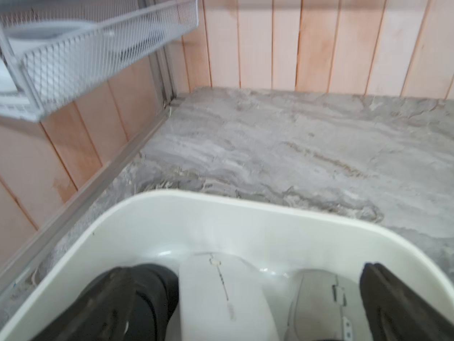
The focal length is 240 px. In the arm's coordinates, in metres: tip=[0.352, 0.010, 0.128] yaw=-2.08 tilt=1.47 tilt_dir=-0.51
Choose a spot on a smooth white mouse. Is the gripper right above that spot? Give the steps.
Smooth white mouse: pixel (225, 309)
Going straight down, the gripper lands: below the image
Gap right in the image: about -0.017 m
Gap up in the image: about 0.020 m
Image right, in the arm's axes = (cos(yaw), sin(yaw)) = (cos(-2.08), sin(-2.08)) = (-0.487, -0.873)
Image up, in the arm's axes = (-sin(yaw), cos(yaw)) = (0.873, -0.487)
Move = gap right * image right + gap up * image up = -0.017 * (-0.487, -0.873) + 0.020 * (0.873, -0.487) = (0.026, 0.005) m
New position = tip + move = (0.352, 0.010) + (0.026, 0.005) = (0.378, 0.015) m
Distance to move = sqrt(0.026^2 + 0.005^2) = 0.026 m
Lined up (within 0.02 m)? 0.026 >= 0.02, so no
